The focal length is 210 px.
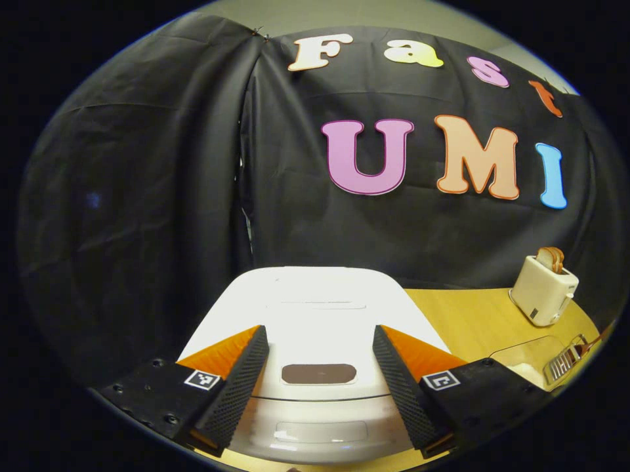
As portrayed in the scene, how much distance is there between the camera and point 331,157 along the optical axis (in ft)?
2.070

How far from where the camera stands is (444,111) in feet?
1.450

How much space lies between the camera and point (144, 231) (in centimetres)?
39.4

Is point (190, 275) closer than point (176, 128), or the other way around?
point (176, 128)

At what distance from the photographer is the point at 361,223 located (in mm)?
653

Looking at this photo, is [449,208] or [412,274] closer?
[449,208]

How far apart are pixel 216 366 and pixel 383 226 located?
24.72 inches

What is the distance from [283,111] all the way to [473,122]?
64.0 centimetres

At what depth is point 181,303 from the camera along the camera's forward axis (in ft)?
1.670

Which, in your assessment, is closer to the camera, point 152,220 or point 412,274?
point 152,220

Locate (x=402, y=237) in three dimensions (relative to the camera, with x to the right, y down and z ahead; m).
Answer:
(0.278, 0.005, 0.624)

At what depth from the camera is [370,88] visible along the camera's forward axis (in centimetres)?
50.5

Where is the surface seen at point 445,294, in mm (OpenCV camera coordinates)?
(377, 191, 502)

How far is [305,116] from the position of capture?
0.613 meters

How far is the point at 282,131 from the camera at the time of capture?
617mm

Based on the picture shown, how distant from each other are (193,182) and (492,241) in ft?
3.153

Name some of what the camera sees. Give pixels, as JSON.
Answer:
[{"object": "closed white rice cooker", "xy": [310, 314]}]

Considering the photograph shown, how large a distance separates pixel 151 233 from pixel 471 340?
805 mm
